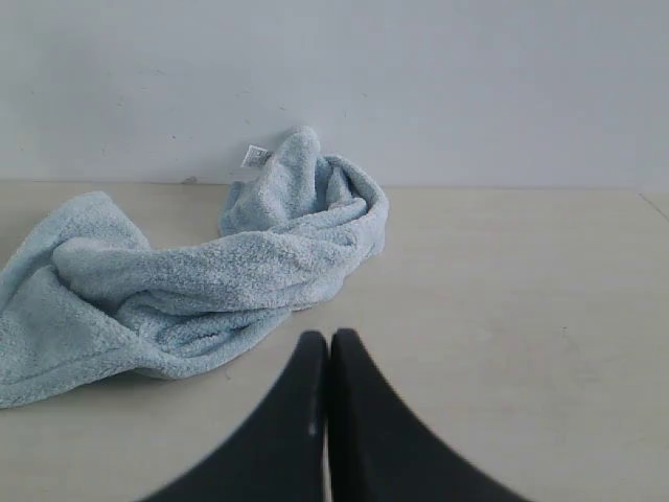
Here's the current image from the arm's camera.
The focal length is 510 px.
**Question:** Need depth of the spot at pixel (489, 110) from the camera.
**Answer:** 24.5 in.

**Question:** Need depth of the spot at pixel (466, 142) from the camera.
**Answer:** 25.5 in.

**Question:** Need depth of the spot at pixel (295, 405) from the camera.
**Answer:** 3.3 in.

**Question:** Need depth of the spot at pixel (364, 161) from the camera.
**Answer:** 26.2 in.

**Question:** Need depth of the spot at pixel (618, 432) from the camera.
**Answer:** 13.5 in.

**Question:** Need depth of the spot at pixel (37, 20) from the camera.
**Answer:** 22.6 in.

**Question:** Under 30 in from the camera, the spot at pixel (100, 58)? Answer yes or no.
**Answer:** Yes.

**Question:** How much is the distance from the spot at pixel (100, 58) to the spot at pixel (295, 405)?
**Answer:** 24.4 in.

